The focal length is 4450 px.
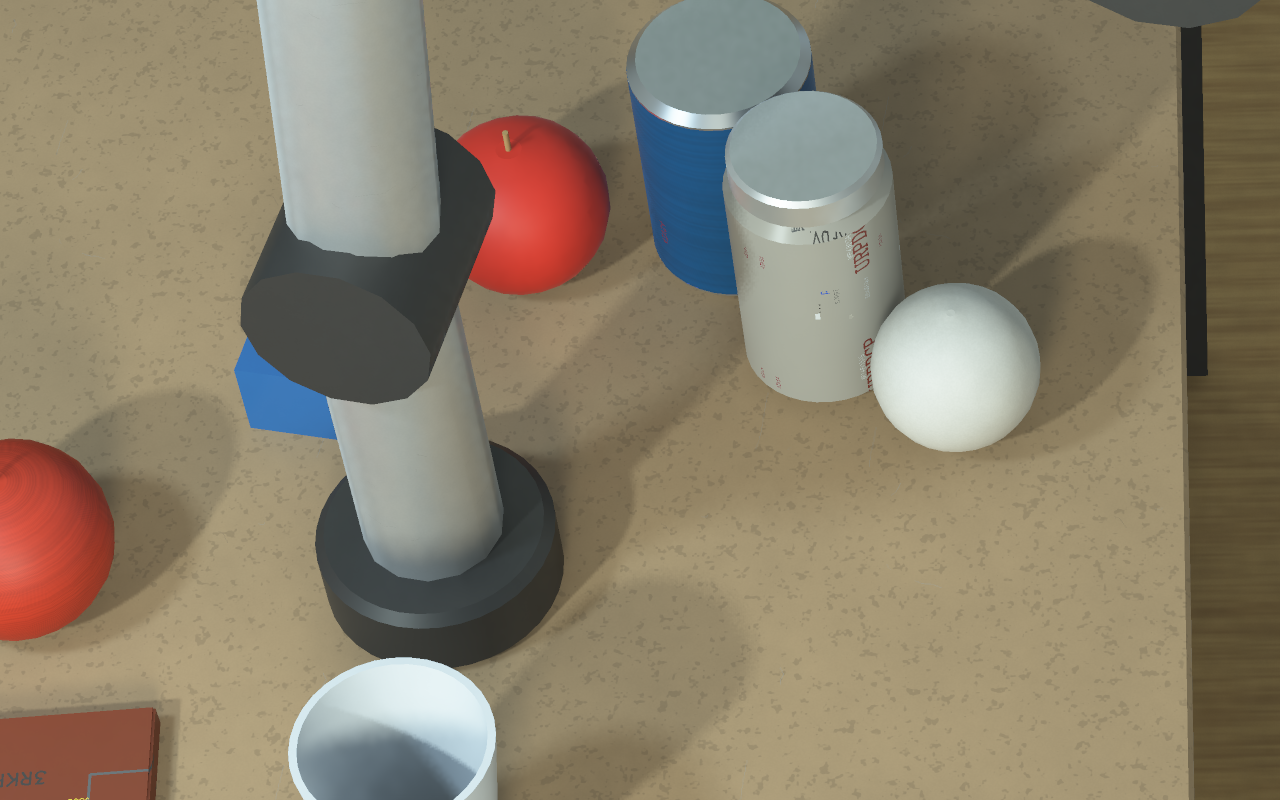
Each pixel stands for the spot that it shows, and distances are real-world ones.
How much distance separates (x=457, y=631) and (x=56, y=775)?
163 millimetres

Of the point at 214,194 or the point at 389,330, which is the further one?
the point at 214,194

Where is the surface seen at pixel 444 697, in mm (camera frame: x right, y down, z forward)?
(-71, 108, 1622)

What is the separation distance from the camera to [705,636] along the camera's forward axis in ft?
5.653

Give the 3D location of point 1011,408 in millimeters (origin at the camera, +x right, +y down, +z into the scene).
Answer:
(144, 3, 1729)

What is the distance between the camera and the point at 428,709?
1.631m

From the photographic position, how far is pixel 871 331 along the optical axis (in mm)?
1757

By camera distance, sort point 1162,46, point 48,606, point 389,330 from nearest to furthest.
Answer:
point 389,330, point 48,606, point 1162,46

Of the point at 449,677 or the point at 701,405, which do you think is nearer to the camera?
the point at 449,677

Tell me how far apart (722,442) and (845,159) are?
14.1 centimetres

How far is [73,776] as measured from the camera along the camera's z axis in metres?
1.701

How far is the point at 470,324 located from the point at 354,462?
0.592 ft

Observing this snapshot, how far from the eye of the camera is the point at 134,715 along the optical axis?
171.6cm

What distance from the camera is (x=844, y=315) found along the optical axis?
1.742 meters

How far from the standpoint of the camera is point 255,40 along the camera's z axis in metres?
1.952

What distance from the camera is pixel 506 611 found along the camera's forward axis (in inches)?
67.27

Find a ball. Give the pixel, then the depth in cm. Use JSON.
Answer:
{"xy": [955, 367], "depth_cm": 171.7}

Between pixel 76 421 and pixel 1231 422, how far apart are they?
104.4 centimetres
